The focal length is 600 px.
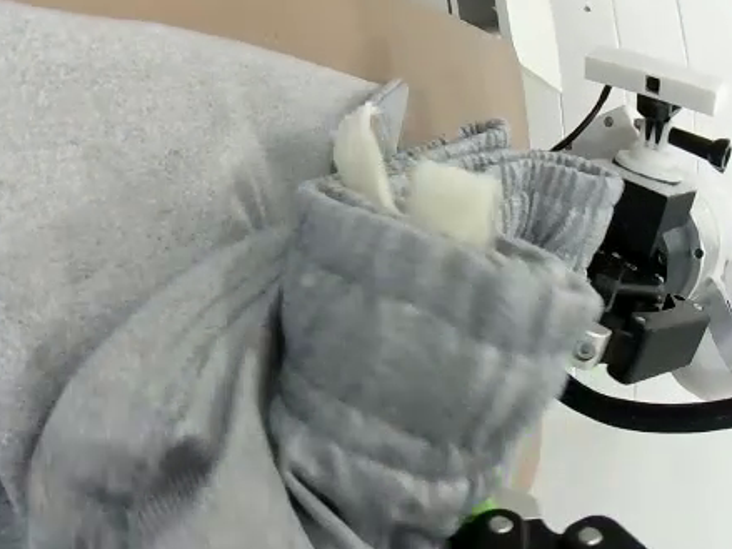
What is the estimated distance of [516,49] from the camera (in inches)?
29.39

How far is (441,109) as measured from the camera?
39.7 centimetres

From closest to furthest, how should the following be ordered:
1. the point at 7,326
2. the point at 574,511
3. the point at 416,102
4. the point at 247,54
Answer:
1. the point at 7,326
2. the point at 247,54
3. the point at 416,102
4. the point at 574,511

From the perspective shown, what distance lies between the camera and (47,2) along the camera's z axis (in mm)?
128

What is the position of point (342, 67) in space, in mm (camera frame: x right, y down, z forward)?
(-10, -97, 272)

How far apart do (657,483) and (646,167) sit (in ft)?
6.060

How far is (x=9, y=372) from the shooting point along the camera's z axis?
0.373 ft

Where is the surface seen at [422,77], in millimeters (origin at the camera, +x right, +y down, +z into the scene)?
(37, -124, 368)

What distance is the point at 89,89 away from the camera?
137mm

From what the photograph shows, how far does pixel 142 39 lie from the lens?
154 mm

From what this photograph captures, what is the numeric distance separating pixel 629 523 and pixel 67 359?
214.7cm

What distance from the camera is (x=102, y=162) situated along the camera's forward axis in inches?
5.61

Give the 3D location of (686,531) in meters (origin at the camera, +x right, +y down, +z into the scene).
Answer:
(1.131, 0.898, 1.776)

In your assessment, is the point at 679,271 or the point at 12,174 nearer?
the point at 12,174

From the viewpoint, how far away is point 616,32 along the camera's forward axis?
149.8 centimetres

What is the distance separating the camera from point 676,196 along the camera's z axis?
0.280 meters

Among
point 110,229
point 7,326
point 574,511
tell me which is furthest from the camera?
point 574,511

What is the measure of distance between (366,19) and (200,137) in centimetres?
15.8

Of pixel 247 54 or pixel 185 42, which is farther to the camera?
pixel 247 54

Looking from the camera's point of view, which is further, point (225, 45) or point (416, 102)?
point (416, 102)

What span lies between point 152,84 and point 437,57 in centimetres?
28.5

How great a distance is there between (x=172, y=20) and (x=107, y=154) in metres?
0.055

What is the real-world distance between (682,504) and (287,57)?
2.077 m
